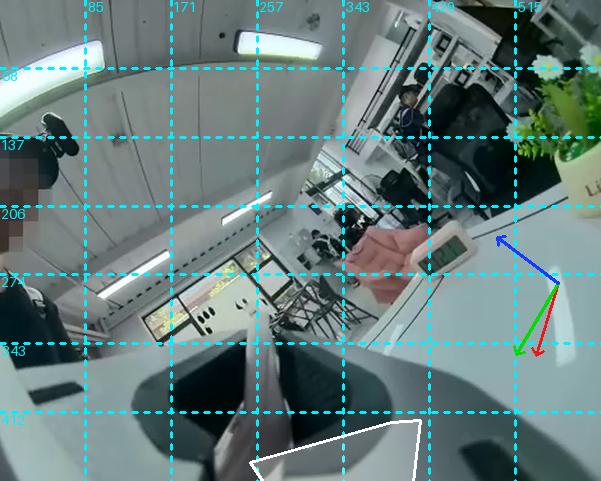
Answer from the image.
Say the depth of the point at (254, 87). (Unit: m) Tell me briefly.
Somewhere near 1.88 m.
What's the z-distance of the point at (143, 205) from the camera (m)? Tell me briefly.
Approximately 1.89 m.
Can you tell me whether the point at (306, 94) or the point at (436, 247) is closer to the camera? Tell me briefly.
The point at (436, 247) is closer.
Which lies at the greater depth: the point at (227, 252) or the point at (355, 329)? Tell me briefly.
It's the point at (227, 252).
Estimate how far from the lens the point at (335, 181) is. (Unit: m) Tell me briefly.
Looks like 5.04 m.
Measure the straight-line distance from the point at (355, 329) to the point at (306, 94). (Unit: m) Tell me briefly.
Around 3.48 m.
